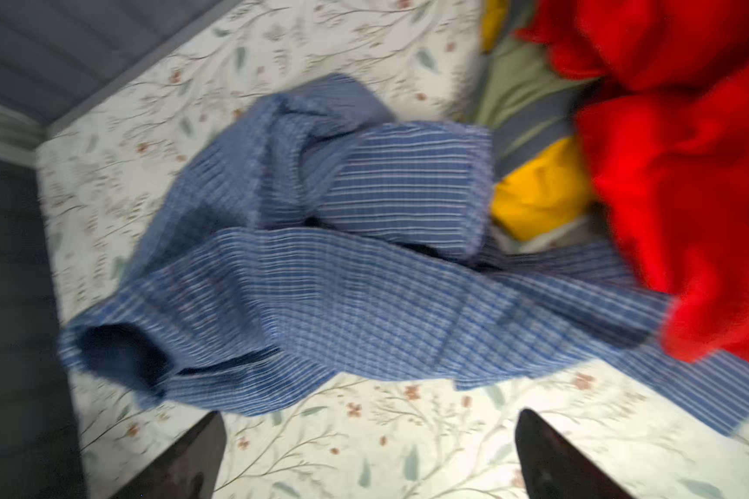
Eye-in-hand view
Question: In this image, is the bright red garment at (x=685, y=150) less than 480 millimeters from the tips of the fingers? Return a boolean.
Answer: True

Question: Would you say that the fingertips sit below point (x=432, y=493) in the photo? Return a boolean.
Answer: False

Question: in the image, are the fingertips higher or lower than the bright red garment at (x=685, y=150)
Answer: Lower

